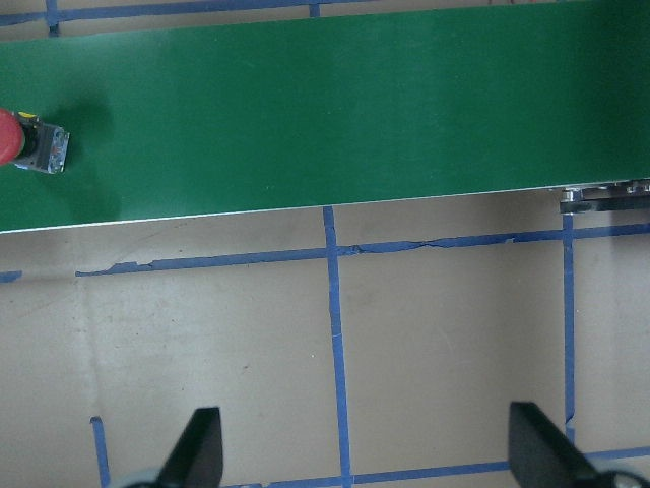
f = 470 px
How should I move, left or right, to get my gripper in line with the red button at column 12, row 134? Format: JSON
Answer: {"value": "left"}
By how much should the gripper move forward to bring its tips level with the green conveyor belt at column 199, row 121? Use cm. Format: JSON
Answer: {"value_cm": 23.8}
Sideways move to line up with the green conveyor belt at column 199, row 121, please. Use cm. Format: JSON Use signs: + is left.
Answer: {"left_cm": 11.6}
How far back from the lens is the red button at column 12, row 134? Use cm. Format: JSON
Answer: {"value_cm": 33.1}
